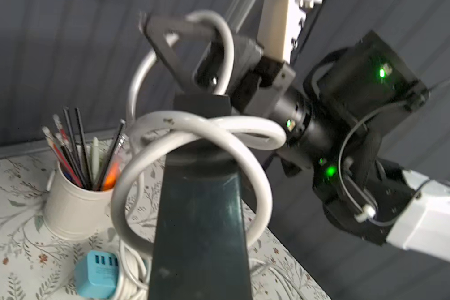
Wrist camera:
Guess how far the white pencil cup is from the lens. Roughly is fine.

around 18 inches

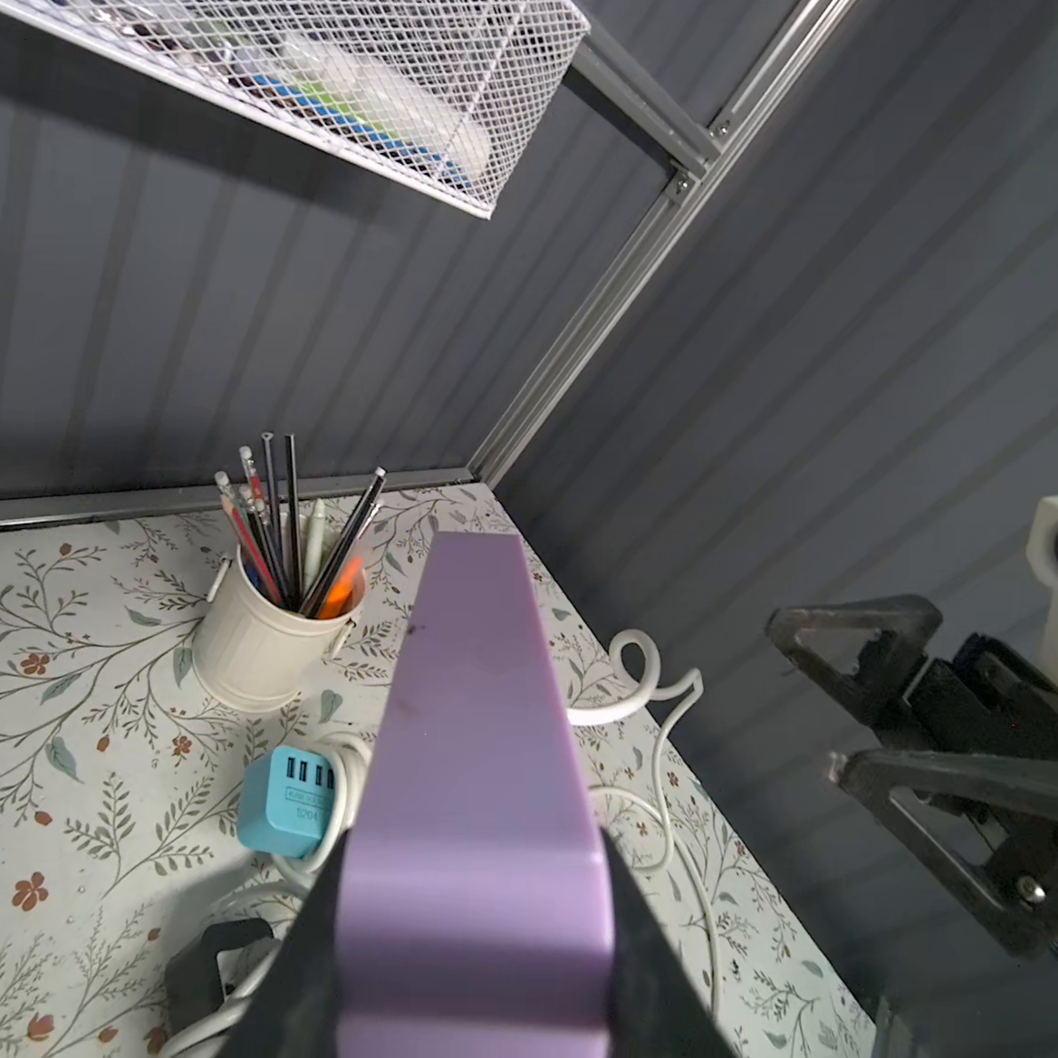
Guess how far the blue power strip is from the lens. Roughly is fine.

around 15 inches

